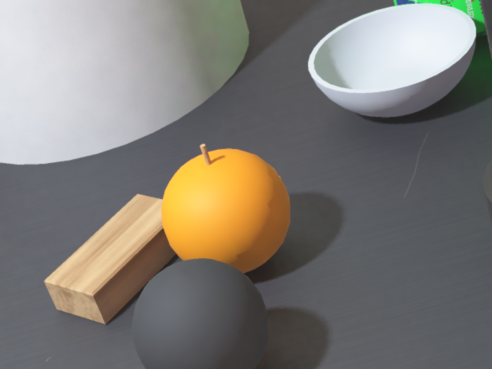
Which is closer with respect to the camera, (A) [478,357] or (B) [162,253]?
(A) [478,357]

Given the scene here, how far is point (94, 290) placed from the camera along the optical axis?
607mm

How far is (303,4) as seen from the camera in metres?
0.834

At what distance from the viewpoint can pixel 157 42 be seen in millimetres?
731

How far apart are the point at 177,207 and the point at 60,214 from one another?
5.22 inches

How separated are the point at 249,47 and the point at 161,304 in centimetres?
31.1

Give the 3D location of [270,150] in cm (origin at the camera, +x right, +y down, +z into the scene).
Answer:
(1.3, -1.8, 70.2)

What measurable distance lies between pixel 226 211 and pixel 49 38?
181 mm

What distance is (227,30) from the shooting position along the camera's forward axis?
77.6 cm

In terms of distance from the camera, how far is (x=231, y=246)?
588 mm

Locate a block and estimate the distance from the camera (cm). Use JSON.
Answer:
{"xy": [113, 263], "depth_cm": 62.0}

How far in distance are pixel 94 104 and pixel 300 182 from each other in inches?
5.37

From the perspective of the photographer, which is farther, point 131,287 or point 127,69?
point 127,69

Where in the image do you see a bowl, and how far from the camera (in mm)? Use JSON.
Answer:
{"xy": [394, 58], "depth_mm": 730}

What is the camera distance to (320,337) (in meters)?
0.566

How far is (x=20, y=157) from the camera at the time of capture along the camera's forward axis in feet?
2.498

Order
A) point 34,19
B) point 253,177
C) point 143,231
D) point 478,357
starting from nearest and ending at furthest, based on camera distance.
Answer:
1. point 478,357
2. point 253,177
3. point 143,231
4. point 34,19

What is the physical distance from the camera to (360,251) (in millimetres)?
607

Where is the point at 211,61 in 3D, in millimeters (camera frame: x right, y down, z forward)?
(-20, -71, 763)
